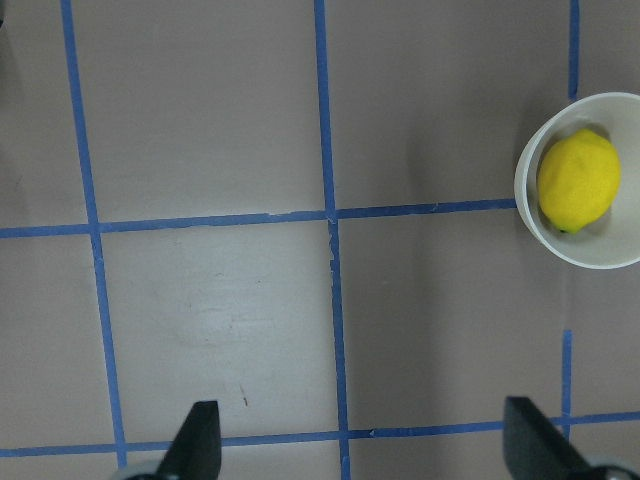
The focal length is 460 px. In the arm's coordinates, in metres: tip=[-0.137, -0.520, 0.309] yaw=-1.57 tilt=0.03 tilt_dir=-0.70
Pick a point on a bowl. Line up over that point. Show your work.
Bowl: pixel (607, 244)
Spot straight below the gripper: (332, 268)
Offset right in the picture ≈ 0.261 m
Offset up in the picture ≈ 0.024 m
Picture right, in the arm's axes = (cos(yaw), sin(yaw)) = (cos(-1.57), sin(-1.57)) = (0.001, -1.000)
Picture up, in the arm's axes = (-sin(yaw), cos(yaw)) = (1.000, 0.001)
Move = offset right · picture right + offset up · picture up = 0.261 · (0.001, -1.000) + 0.024 · (1.000, 0.001) = (0.024, -0.261) m
New position = tip + move = (-0.137, -0.520) + (0.024, -0.261) = (-0.113, -0.781) m
Length of the move = √(0.024² + (-0.261)²) = 0.262 m
Lined up before the move (within 0.02 m)? 0.262 ≥ 0.02, so no
